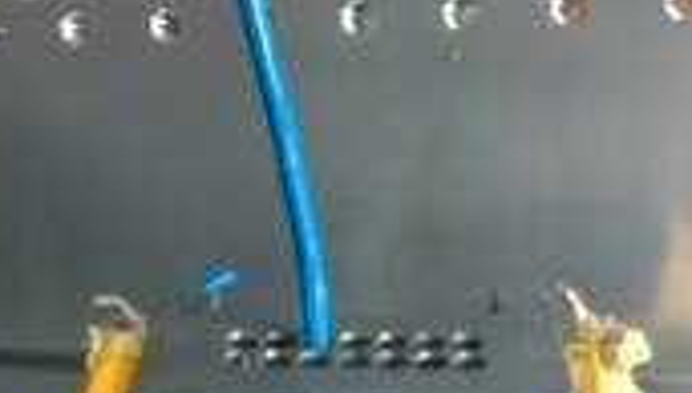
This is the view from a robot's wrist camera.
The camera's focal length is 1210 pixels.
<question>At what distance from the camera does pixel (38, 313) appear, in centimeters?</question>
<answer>26.8 centimeters</answer>
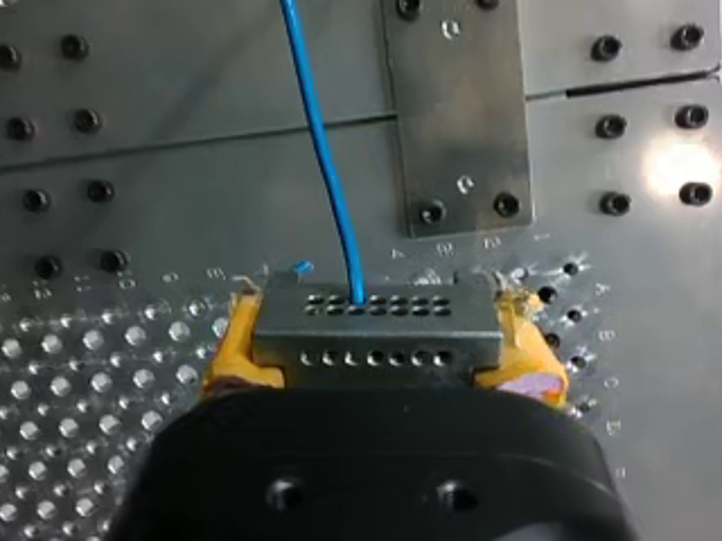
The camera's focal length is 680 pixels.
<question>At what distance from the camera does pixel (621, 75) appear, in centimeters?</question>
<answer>28.1 centimeters</answer>
